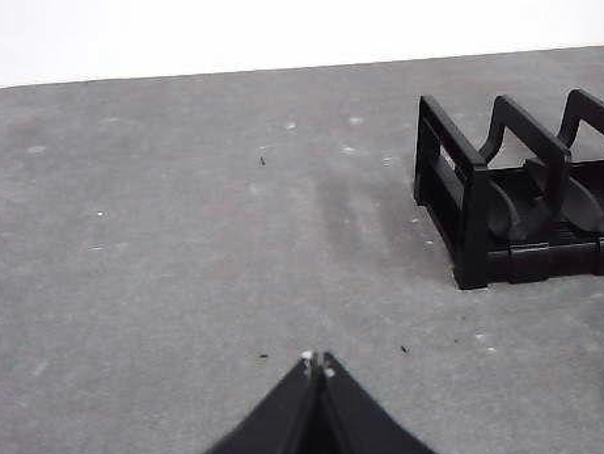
Depth comparison between the spot at (42, 301) and the spot at (132, 370): which is farther?
Answer: It would be the spot at (42, 301).
So how far away from us is the spot at (599, 394) in this picture? (in centimeters)
Answer: Looks like 27.1 cm.
Does the spot at (468, 126) lie farther from the camera than the spot at (522, 311)? Yes or no?
Answer: yes
quick check: the spot at (506, 441) or the spot at (523, 260) closer to cam?
Answer: The spot at (506, 441) is closest.
